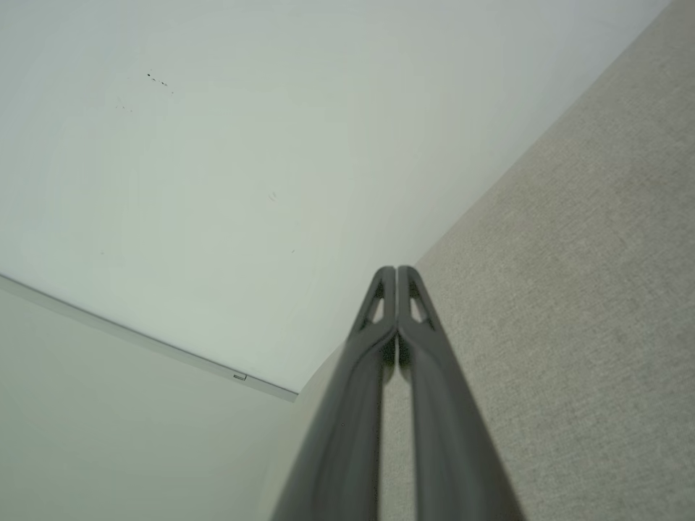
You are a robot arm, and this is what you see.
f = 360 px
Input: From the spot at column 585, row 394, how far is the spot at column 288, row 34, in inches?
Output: 23.7 in
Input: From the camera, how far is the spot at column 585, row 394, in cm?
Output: 18.3 cm
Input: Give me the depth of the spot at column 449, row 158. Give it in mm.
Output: 603 mm
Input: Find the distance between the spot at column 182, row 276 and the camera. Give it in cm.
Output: 91.5 cm
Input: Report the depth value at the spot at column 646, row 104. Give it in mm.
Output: 244 mm
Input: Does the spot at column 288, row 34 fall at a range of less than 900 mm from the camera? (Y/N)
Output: Y
